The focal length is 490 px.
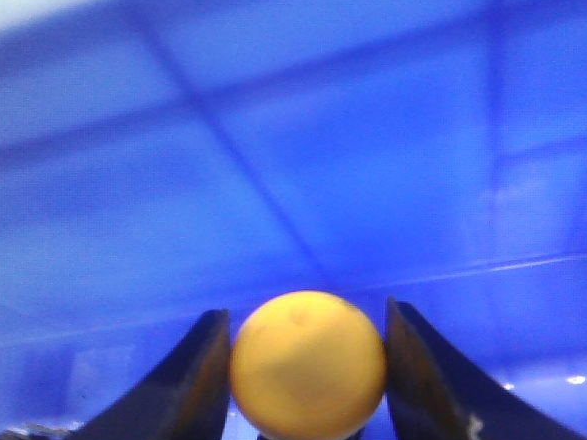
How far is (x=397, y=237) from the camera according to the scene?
16.6 cm

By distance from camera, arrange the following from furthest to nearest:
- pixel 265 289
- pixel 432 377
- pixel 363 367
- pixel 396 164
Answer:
pixel 265 289, pixel 396 164, pixel 363 367, pixel 432 377

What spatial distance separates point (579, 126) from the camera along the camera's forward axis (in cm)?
12.1

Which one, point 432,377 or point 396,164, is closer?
point 432,377

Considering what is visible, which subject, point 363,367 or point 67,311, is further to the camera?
point 67,311

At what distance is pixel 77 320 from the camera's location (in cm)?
21.8

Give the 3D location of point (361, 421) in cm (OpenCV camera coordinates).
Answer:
(1.4, 4.3, 10.5)

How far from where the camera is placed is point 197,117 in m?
0.11

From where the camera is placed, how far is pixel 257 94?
107 millimetres

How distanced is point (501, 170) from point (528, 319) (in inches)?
2.83

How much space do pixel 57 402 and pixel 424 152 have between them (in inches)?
7.67

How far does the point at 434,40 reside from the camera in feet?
0.32

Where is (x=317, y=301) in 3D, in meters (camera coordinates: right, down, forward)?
(0.006, 0.019, 0.117)

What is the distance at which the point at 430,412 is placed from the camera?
0.08m

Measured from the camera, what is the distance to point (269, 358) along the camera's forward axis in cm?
10.8

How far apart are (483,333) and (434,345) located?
0.10 metres

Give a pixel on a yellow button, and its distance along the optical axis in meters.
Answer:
(309, 368), 0.106 meters

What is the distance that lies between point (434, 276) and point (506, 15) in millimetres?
119
